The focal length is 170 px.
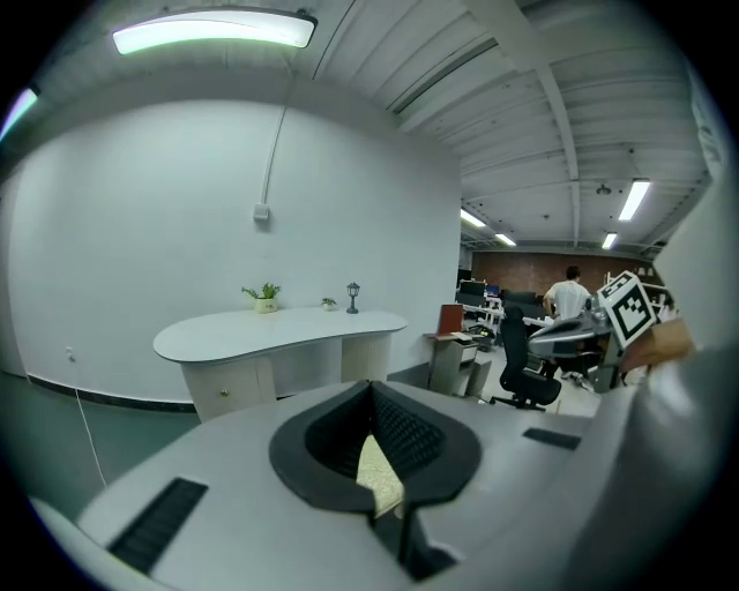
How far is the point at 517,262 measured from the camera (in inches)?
165.02

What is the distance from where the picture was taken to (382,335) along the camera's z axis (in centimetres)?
90.3

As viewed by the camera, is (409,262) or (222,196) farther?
(409,262)

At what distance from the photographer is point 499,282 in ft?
15.10

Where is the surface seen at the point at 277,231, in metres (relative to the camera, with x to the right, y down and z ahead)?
(-0.567, -0.398, 0.969)

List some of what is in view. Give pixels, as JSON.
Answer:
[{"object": "cushion", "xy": [378, 476]}]

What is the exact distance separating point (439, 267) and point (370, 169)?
3.785 ft

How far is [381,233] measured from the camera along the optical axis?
52.80 inches

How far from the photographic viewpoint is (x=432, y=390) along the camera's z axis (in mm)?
1861

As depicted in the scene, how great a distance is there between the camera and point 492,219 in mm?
3504

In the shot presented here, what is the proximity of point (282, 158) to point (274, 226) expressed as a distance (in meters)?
0.47

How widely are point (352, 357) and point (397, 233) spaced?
1.05 meters

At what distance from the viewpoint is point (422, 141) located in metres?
1.42

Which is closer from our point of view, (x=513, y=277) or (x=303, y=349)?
(x=303, y=349)

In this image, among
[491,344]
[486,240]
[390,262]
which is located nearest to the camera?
[390,262]

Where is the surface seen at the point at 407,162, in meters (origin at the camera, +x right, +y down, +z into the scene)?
(0.347, -1.240, 1.363)

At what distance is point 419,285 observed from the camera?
64.54 inches

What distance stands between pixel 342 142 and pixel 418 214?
0.90 metres
